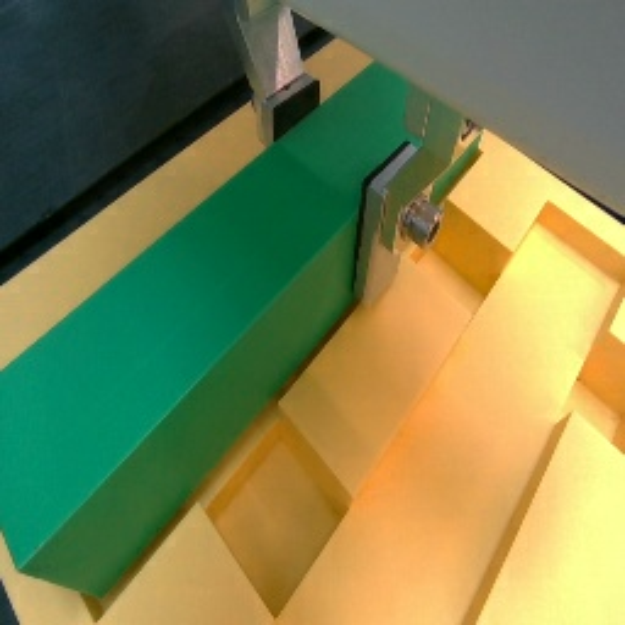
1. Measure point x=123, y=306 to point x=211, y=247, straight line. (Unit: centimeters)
2.6 centimeters.
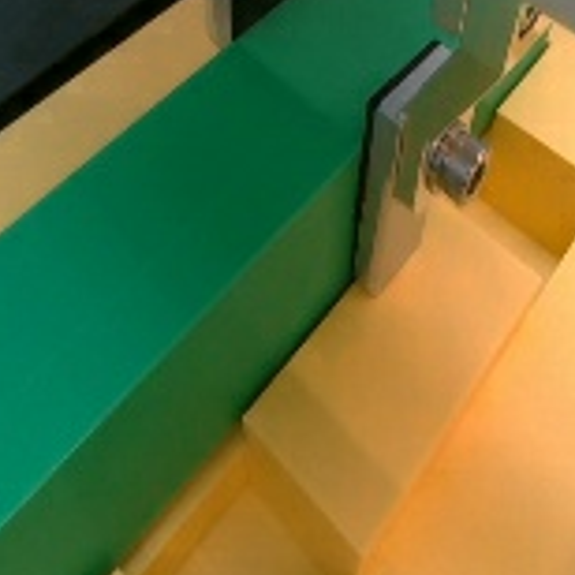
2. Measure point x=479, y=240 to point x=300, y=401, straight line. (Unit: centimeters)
5.6 centimeters.
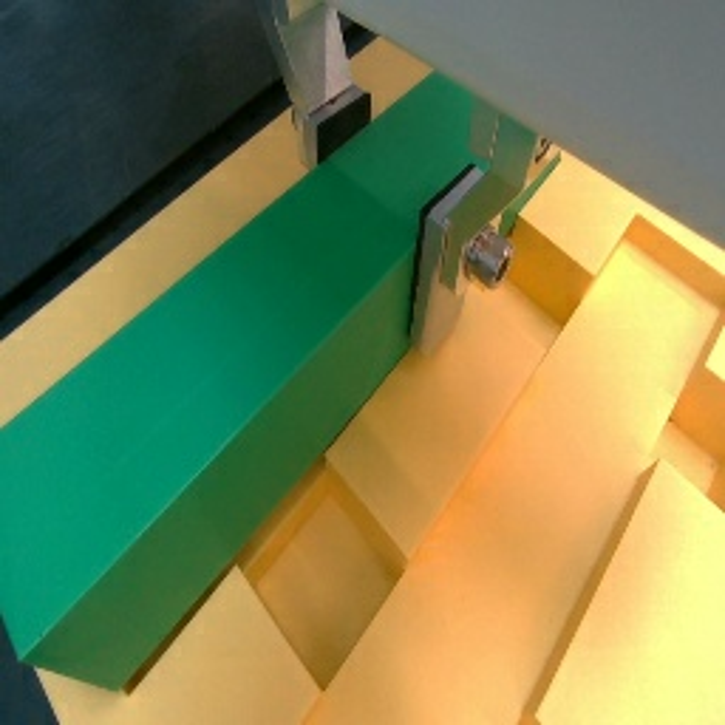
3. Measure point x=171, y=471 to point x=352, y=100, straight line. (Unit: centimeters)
9.1 centimeters.
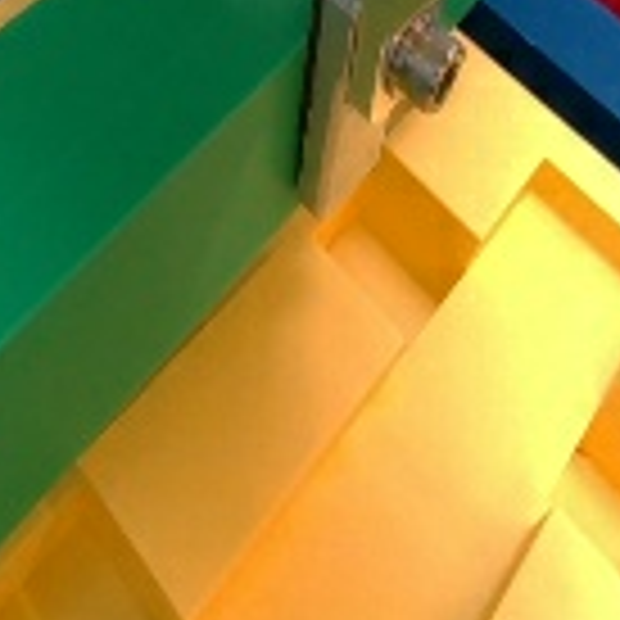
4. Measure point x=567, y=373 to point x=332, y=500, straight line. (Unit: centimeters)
6.8 centimeters.
